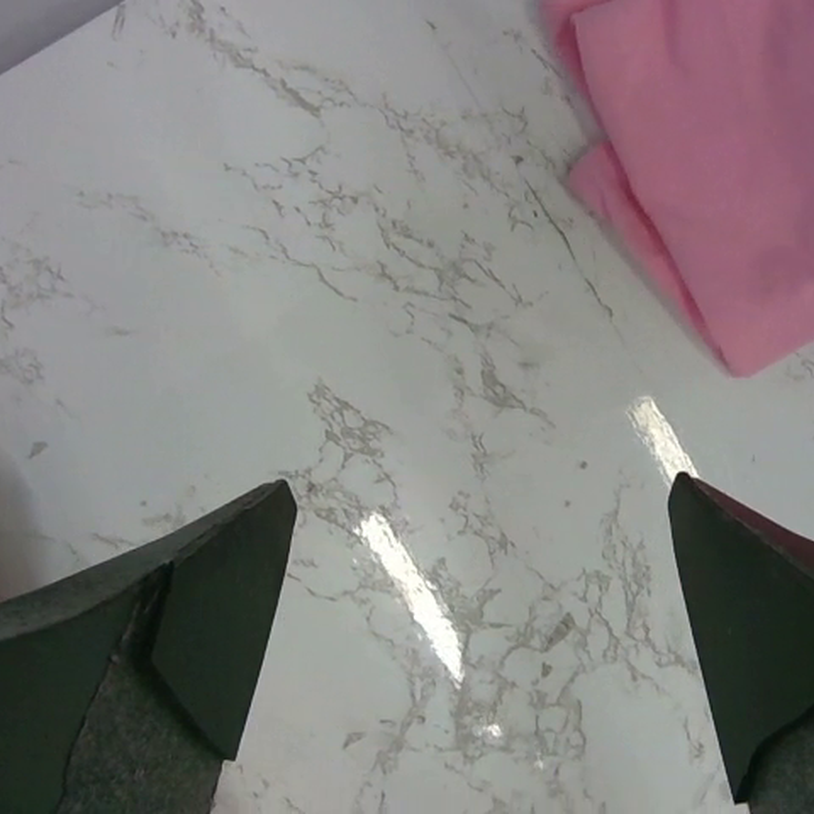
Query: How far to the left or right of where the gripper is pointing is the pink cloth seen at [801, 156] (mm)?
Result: Right: 166 mm.
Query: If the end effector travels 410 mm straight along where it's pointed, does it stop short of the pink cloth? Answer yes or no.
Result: No.
